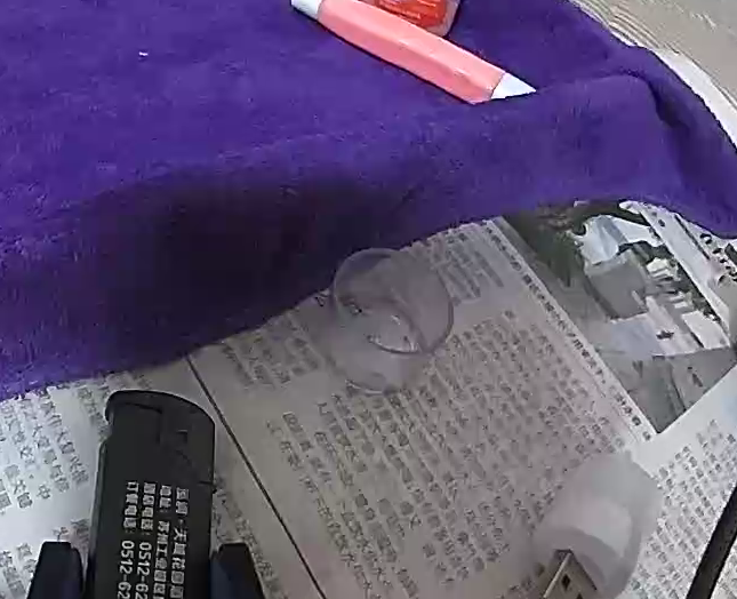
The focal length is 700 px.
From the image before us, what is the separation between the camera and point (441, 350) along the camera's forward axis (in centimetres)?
16.5

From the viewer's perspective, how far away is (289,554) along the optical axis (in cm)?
12.6

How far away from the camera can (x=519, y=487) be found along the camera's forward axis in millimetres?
149

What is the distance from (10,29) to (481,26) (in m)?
0.165

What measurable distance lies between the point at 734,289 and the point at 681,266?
0.024 meters

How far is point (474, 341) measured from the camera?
6.70 inches

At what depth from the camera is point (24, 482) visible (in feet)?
0.388

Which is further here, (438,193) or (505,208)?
(505,208)

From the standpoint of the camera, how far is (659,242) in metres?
0.218

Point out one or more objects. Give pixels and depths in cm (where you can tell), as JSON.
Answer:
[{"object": "white USB night light", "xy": [594, 526]}, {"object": "pink tube", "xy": [417, 57], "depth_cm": 21.9}, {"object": "black lighter", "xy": [149, 577], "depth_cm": 10.6}, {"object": "newspaper", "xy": [383, 509], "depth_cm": 13.7}, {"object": "purple towel", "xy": [40, 143], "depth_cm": 16.6}, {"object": "clear small cup", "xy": [389, 320]}]

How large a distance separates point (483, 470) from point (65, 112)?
5.54 inches

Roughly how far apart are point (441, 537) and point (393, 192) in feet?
0.239

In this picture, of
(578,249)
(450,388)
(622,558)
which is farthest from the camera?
(578,249)

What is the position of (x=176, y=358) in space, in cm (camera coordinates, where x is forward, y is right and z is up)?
(14.3, -4.0, -1.2)

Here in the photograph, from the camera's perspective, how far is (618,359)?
18.2 cm

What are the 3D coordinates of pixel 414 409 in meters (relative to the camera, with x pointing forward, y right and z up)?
(0.153, 0.010, -0.024)

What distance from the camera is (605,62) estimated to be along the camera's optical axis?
211 millimetres

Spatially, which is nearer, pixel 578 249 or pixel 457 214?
pixel 457 214
